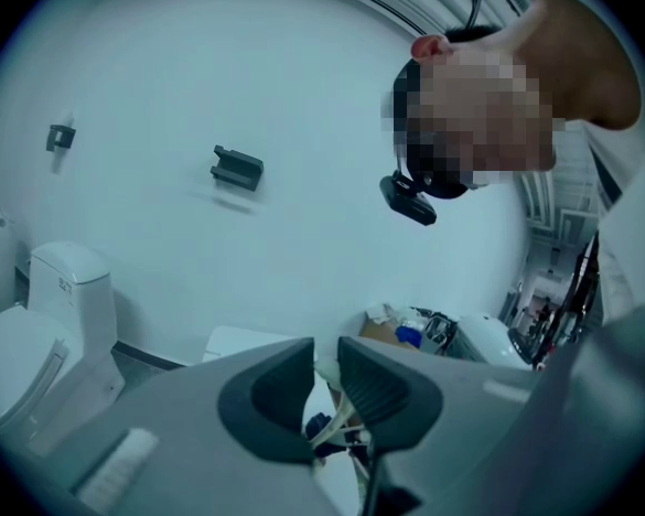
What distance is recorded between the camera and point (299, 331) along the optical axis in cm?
77.9

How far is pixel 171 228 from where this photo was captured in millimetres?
511

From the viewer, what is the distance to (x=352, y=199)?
27.16 inches

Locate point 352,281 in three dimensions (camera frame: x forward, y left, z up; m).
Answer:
(0.790, -0.144, -0.115)

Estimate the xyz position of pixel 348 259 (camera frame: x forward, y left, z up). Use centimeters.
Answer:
(75.6, -12.2, -0.8)

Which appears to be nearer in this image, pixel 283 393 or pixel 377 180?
pixel 283 393

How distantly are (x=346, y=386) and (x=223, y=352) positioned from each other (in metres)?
0.531

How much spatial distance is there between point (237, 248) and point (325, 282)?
40.5cm

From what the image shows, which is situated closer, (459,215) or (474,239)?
(459,215)

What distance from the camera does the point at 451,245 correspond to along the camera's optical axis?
94.6 cm

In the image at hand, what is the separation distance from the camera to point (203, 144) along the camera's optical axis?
474 millimetres

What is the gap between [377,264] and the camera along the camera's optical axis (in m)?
0.808

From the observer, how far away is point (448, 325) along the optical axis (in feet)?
1.944

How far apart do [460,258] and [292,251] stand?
3.867ft

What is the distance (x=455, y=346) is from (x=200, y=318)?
1.122 meters

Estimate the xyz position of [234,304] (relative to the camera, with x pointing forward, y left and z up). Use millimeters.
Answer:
(657, 381, -204)

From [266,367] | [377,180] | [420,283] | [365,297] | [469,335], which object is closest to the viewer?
[266,367]

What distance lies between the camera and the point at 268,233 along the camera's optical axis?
63.0cm

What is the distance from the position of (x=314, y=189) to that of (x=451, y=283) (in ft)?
3.832

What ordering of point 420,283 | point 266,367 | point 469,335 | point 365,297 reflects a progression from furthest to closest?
point 420,283
point 365,297
point 469,335
point 266,367

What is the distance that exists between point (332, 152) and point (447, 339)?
94.2 centimetres

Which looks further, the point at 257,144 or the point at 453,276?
the point at 453,276

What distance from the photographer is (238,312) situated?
0.670 m
